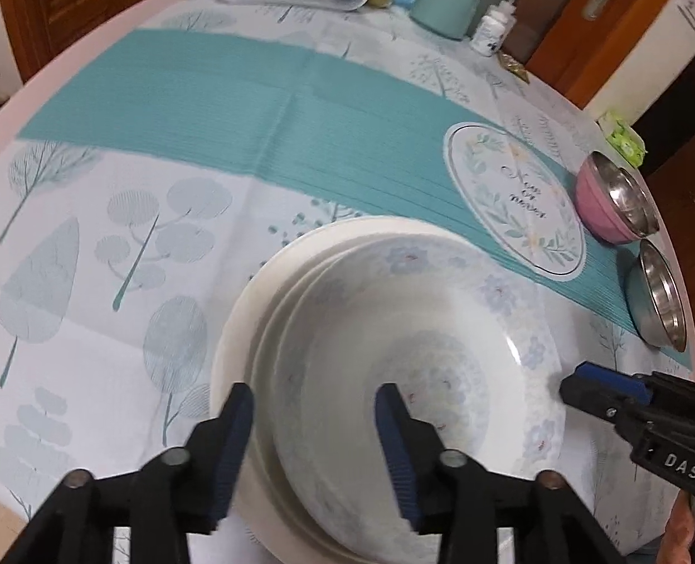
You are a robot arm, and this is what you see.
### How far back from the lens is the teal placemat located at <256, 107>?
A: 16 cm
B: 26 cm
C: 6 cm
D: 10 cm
B

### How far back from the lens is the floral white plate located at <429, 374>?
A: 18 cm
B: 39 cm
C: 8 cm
A

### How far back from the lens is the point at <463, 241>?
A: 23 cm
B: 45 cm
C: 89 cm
A

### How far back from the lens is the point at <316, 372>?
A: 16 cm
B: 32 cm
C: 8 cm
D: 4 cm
A

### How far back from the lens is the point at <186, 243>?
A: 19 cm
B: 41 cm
A

